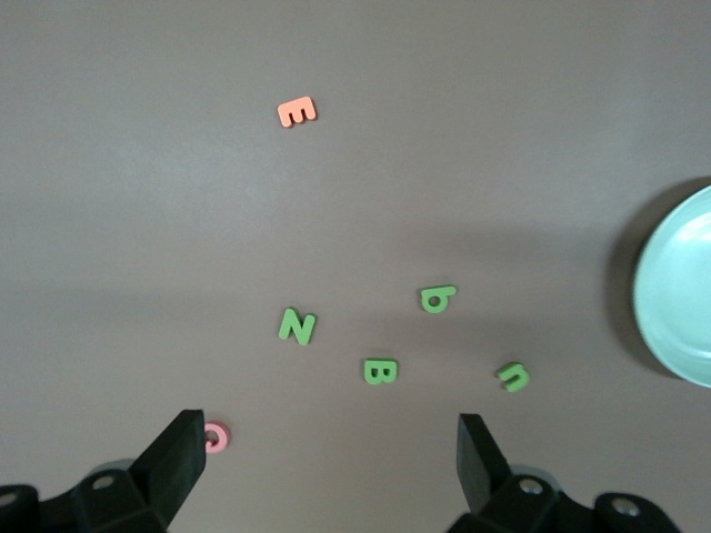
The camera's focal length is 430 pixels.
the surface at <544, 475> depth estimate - 443 mm
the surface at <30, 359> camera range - 437 mm
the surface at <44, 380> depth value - 441 mm
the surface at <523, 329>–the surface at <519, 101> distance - 214 mm
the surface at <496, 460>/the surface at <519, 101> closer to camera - the surface at <496, 460>
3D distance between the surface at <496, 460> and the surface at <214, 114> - 381 mm
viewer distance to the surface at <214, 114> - 396 mm
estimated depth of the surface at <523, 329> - 421 mm
